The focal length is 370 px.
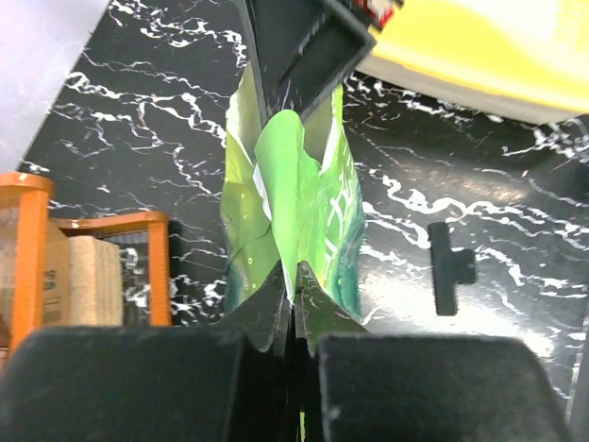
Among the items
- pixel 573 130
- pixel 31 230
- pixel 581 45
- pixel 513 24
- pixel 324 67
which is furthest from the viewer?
pixel 573 130

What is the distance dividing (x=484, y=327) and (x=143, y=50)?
55.7 centimetres

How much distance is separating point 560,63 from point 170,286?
456 mm

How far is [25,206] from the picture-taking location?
292 mm

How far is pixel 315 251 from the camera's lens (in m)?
0.158

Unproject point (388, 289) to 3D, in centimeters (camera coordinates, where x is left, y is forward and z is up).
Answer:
(-10.3, 40.2, -7.5)

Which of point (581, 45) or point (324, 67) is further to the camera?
point (581, 45)

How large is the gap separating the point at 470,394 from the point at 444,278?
0.397 meters

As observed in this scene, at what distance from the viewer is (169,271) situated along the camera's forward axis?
17.03 inches

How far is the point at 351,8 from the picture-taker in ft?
0.516

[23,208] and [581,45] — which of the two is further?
[581,45]

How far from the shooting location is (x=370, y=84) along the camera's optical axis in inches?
18.27

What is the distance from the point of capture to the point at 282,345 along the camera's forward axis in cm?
7.3

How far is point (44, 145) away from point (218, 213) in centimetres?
26.6

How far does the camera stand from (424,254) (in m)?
0.407

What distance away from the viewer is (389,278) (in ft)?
1.328

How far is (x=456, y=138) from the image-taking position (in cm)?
43.5

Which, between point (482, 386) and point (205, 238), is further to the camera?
point (205, 238)

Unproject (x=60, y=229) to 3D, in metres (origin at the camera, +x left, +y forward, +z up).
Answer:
(0.252, 0.396, -0.010)

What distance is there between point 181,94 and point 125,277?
24.6 centimetres

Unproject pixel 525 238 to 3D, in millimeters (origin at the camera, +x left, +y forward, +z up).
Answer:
(-254, 400, -19)

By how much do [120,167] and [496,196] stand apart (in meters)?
0.459

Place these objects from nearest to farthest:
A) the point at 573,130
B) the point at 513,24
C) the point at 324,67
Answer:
the point at 324,67 < the point at 513,24 < the point at 573,130
